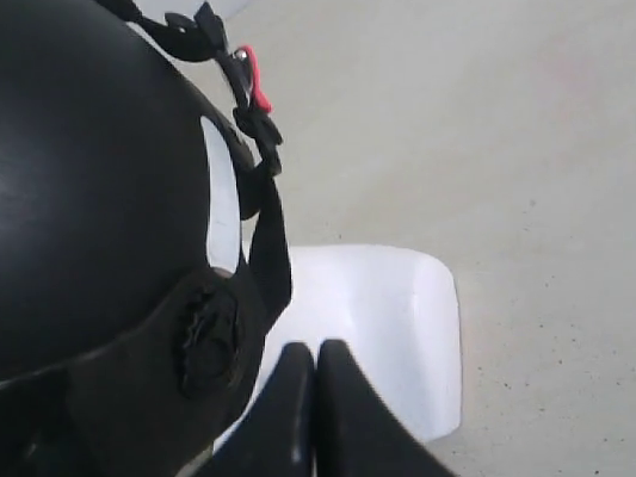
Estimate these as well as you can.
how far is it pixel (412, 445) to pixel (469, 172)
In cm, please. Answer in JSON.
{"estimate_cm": 38.4}
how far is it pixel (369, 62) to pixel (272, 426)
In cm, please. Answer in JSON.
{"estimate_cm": 50.0}
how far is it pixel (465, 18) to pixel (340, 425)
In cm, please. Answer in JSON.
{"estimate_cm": 46.4}
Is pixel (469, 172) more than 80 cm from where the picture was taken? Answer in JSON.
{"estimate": false}
